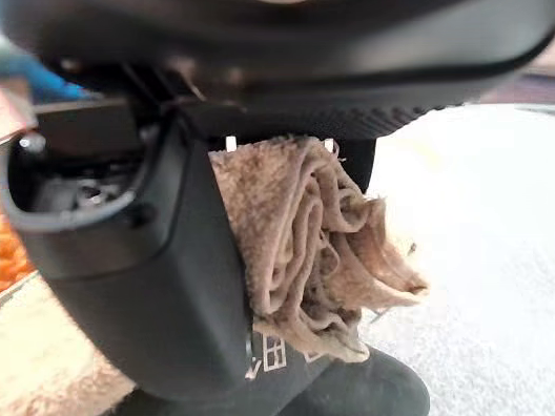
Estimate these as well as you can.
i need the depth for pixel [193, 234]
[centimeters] I'd estimate 6.1 cm.
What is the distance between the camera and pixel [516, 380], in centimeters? It's roughly 36.6 cm from the lens.
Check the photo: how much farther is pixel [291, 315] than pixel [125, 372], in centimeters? Pixel [291, 315] sits 3.1 cm further back.
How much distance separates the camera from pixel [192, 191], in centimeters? Roughly 6.2 cm from the viewpoint.
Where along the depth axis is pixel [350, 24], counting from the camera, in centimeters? The camera is 4.6 cm from pixel [350, 24].
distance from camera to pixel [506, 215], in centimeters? Maybe 58.9 cm.
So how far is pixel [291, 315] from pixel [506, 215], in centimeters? About 64.1 cm apart.
